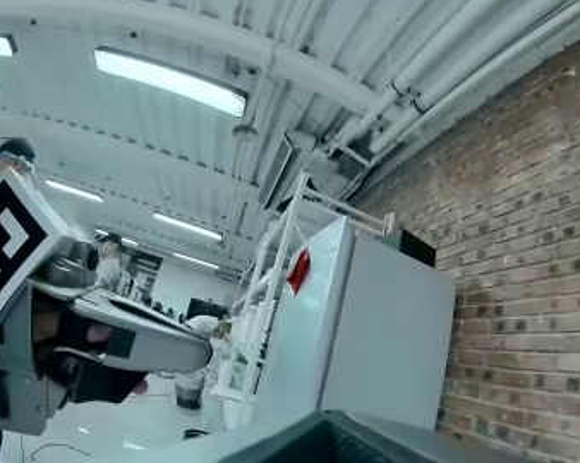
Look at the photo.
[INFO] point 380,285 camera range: 76.1 cm
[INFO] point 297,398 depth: 61.0 cm
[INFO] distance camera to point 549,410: 39.6 cm
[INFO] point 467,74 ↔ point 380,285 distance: 118.5 cm
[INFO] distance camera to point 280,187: 282.9 cm
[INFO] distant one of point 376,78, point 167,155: Point 167,155
